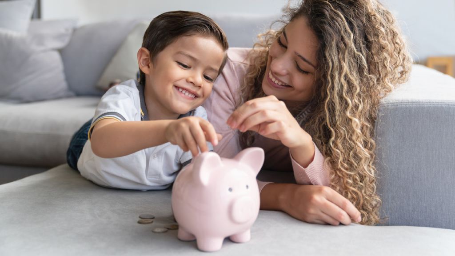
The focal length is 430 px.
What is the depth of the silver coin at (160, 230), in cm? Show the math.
Opposite edges: (151, 230), (168, 229)
Actual size ~ 3.3 cm
Apparent size = sqrt((168 - 151)**2 + (230 - 229)**2) = 17 px
Depth = focal length * actual size / apparent size = 430 * 3.3 / 17 = 83.5 cm
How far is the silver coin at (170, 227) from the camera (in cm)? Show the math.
Opposite edges: (163, 227), (178, 226)
Actual size ~ 3.0 cm
Apparent size = sqrt((178 - 163)**2 + (227 - 226)**2) = 15 px
Depth = focal length * actual size / apparent size = 430 * 3.0 / 15 = 86.0 cm
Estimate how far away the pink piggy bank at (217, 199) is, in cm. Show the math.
Opposite edges: (212, 151), (212, 252)
Actual size ~ 17.5 cm
Apparent size = 252 - 151 = 101 px
Depth = focal length * actual size / apparent size = 430 * 17.5 / 101 = 74.5 cm
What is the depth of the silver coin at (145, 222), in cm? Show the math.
Opposite edges: (137, 221), (153, 221)
Actual size ~ 3.3 cm
Apparent size = 153 - 137 = 16 px
Depth = focal length * actual size / apparent size = 430 * 3.3 / 16 = 88.7 cm
